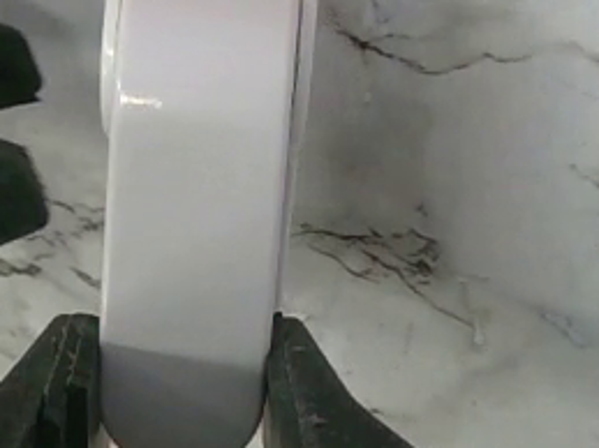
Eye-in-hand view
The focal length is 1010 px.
- What's the camera depth reading for pixel <447, 24> in inches? Digits only.
= 6.5
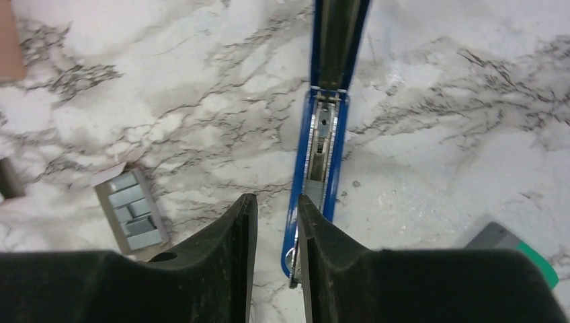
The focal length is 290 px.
- What's the camera depth reading for pixel <316, 122> in inches? Digits only.
= 7.5
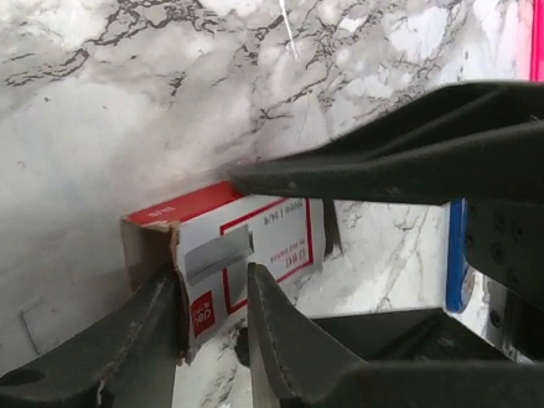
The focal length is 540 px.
- What's the camera depth reading for pixel <341, 370> in inches? Digits only.
= 3.0
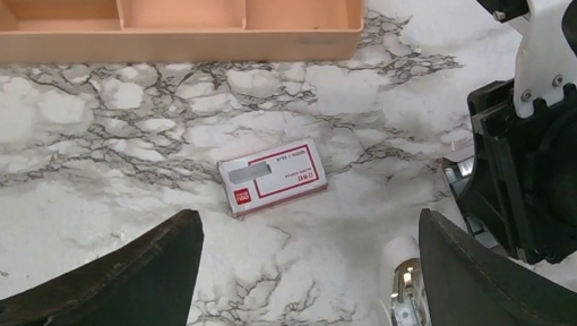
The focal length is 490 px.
- What's the camera depth reading for pixel <24, 42> in inches? Digits only.
= 13.3
